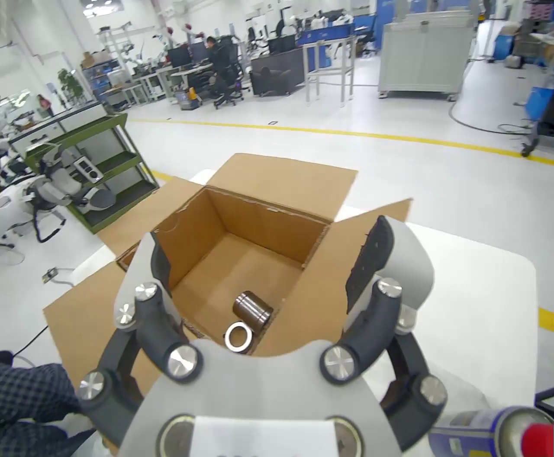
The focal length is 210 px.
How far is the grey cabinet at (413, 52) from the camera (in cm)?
240.1
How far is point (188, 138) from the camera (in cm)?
329.6
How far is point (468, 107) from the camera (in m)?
2.202
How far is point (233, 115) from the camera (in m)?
3.653
